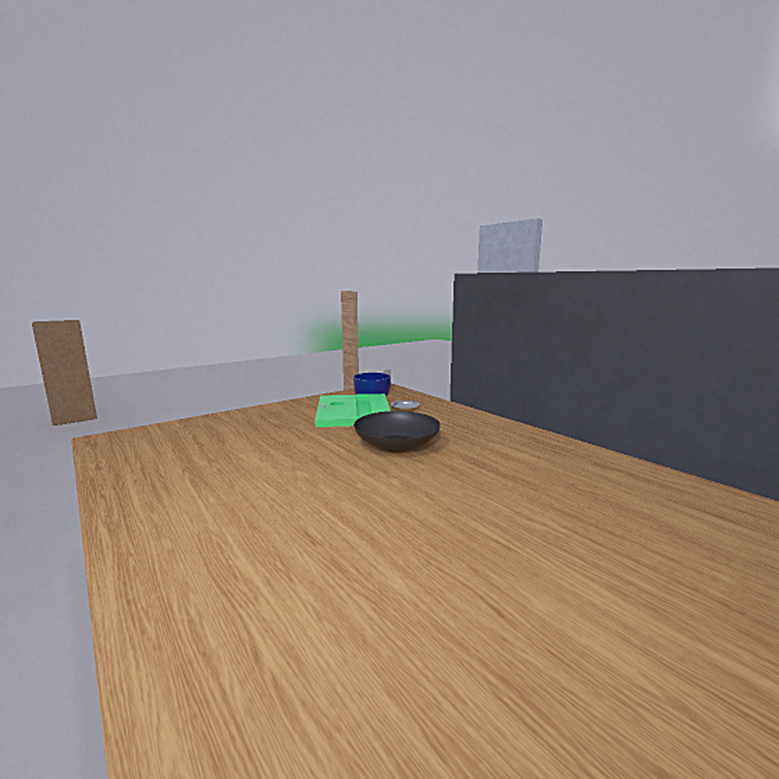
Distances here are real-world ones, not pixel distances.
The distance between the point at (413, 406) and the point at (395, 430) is 8 in.
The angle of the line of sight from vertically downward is 76 degrees.
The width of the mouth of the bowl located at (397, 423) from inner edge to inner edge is 6 in.
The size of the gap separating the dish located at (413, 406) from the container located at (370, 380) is 3 in.
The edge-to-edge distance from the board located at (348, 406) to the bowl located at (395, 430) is 2 in.
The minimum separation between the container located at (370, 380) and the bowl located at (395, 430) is 10 in.
